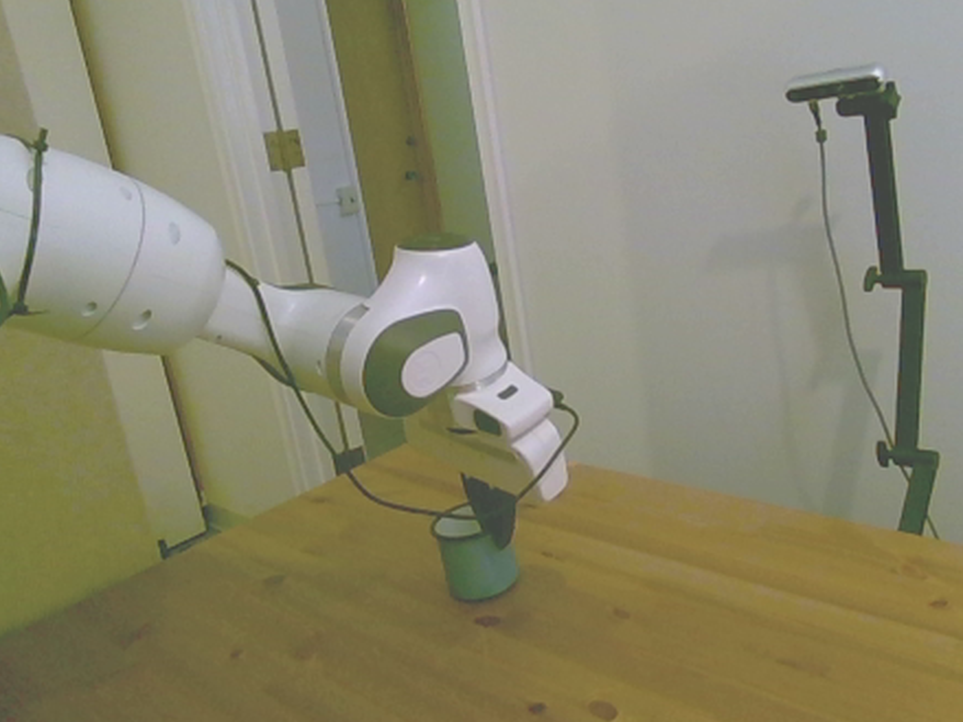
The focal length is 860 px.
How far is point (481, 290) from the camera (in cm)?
76.5
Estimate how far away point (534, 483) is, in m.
0.80
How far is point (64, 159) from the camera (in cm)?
49.2
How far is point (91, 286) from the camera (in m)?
0.49
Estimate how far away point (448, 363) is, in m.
0.73
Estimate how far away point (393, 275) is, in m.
0.74
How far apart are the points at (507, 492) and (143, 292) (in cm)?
45.7
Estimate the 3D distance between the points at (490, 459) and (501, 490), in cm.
4.9
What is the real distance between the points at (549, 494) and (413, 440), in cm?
18.9
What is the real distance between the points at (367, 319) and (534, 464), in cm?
20.3
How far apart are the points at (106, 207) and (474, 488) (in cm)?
49.2
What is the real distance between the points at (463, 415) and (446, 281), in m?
0.13
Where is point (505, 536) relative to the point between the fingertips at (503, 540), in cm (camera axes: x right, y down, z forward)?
0.3, -0.8, -1.5
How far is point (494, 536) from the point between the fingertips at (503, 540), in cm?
1.9
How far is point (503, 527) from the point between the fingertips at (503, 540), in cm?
3.2
